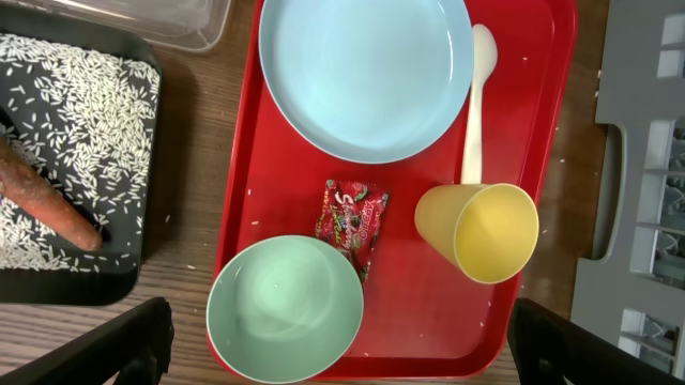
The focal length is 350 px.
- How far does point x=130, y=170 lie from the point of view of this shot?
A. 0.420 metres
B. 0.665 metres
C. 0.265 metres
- C
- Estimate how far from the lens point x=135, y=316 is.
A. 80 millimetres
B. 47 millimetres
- A
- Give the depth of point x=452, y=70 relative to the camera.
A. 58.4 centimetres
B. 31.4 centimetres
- B
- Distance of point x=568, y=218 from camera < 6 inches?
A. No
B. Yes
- A
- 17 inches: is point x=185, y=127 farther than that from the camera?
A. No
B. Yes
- A
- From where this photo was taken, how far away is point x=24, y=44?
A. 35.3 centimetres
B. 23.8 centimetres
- B
